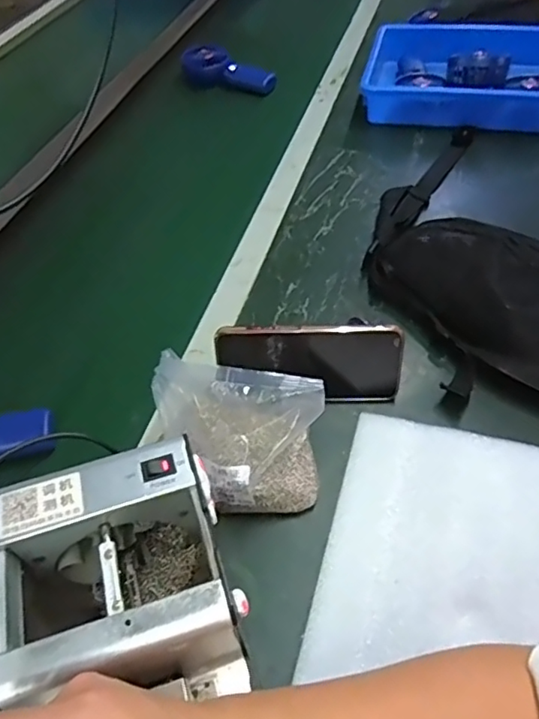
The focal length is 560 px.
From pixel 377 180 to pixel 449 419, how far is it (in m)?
0.391

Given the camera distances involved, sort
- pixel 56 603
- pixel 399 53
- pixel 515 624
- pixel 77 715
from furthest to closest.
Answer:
pixel 399 53 > pixel 515 624 > pixel 56 603 > pixel 77 715

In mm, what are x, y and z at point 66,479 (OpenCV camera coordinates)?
(-126, 75, 349)

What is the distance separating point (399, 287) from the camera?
61.9 cm

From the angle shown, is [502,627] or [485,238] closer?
[502,627]

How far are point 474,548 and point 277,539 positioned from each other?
6.24 inches

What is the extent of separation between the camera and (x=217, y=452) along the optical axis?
473 mm

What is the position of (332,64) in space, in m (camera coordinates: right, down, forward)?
(0.119, -0.551, 1.047)

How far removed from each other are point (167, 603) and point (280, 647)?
149 millimetres

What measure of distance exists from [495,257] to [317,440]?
0.254 metres

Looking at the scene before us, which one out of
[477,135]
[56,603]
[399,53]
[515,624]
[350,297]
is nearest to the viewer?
[56,603]

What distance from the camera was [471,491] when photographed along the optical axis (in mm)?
473

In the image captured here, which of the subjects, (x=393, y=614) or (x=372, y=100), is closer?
(x=393, y=614)

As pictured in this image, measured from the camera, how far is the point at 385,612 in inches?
16.31

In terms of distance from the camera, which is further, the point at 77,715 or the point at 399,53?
the point at 399,53

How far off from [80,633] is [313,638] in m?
0.186

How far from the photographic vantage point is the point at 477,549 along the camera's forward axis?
17.58 inches

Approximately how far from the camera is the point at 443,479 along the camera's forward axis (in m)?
0.479

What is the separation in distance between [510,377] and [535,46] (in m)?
0.681

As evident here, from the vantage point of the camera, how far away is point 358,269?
666 mm

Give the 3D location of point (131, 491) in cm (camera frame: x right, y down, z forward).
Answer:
(-8.4, 8.0, 34.2)

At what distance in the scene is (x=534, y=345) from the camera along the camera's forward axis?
0.530 metres

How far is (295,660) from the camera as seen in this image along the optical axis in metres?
0.400
